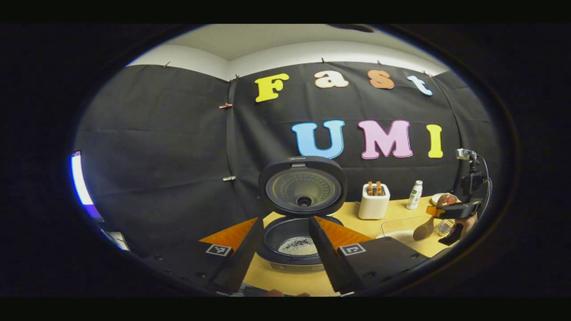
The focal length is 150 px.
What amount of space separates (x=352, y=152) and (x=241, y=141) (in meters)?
0.823

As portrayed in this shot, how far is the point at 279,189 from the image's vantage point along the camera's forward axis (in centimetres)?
40.4

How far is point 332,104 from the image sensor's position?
80.3cm

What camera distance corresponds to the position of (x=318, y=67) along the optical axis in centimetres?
78.4

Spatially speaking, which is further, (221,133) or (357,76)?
(221,133)

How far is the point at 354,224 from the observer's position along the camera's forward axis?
557 mm

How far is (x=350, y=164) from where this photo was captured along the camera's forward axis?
32.84 inches

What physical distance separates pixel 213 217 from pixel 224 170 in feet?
1.389

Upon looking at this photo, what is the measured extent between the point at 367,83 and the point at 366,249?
39.63 inches

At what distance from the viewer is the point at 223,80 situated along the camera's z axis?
3.240ft

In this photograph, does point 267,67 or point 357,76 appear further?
point 267,67

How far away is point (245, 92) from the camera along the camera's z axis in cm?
100.1

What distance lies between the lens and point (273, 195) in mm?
416

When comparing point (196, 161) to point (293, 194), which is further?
point (196, 161)

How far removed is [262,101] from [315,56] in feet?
1.943

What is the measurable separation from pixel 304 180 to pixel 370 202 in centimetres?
39.5

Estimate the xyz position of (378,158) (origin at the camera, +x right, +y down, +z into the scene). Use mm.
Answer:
(583, -24, 762)

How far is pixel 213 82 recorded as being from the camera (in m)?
0.895

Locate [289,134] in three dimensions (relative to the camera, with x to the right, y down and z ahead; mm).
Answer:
(25, -210, 942)

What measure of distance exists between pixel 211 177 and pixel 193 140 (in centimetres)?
32.8

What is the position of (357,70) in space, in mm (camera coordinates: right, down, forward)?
(475, -690, 667)

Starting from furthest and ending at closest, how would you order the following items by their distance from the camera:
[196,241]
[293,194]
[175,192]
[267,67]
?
[267,67] > [175,192] > [293,194] > [196,241]

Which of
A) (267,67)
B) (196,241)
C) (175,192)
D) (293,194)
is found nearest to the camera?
(196,241)
